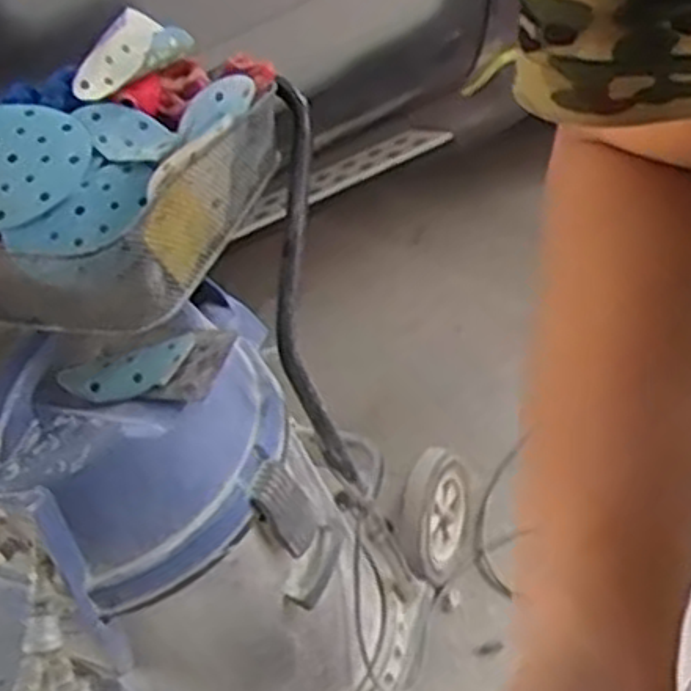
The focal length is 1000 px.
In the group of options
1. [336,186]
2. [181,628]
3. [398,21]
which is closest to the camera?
[181,628]

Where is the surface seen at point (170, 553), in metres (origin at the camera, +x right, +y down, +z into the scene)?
(-0.171, 0.204, 0.972)

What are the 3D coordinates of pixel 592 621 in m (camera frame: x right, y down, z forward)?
(0.067, 0.075, 0.277)

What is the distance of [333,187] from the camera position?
1706mm

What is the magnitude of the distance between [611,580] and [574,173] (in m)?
0.150

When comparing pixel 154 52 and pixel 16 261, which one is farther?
pixel 154 52

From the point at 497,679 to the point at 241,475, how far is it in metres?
0.561

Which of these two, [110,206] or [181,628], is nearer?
[110,206]

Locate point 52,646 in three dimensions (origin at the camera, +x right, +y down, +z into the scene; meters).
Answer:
(-0.276, 0.284, 0.933)

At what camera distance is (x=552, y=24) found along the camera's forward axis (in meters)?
0.311

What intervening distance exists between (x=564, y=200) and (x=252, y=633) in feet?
2.833

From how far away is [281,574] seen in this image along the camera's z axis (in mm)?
1090

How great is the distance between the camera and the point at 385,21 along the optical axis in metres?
1.546

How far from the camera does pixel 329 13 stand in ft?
4.955

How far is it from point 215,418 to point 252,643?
0.295 metres

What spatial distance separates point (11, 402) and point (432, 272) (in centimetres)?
103.0

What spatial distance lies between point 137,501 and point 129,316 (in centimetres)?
19.2

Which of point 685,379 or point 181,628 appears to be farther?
point 181,628

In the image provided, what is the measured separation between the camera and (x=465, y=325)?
5.871ft

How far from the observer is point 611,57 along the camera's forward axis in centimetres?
31.5

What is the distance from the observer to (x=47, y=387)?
1.012m

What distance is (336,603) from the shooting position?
1.171m

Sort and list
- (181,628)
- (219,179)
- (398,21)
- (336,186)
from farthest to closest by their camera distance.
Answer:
(336,186), (398,21), (181,628), (219,179)
